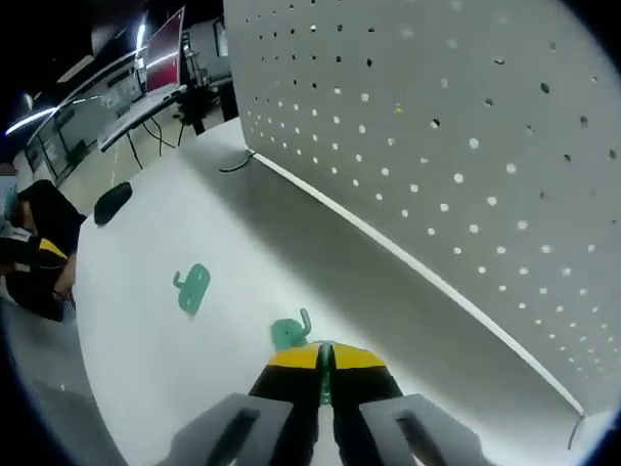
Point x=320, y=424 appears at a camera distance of 10.8 centimeters.
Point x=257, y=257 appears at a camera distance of 20.1 centimeters.
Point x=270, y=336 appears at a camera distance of 15.4 centimeters.
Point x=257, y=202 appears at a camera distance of 25.0 centimeters.
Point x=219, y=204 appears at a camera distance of 25.3 centimeters.
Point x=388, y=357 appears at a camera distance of 13.7 centimeters.
